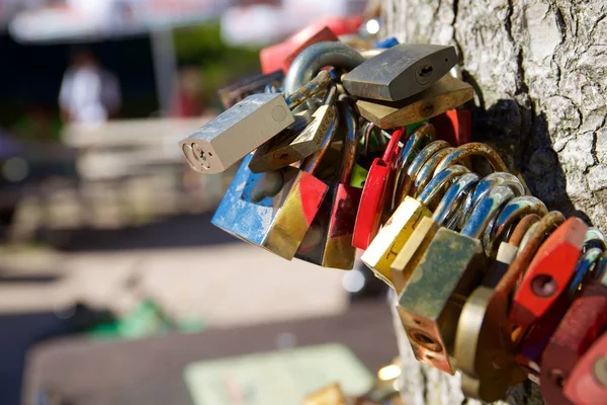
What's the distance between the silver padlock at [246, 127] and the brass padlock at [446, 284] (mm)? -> approx 97 millimetres
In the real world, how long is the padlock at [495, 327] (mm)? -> I'd say 66 millimetres.
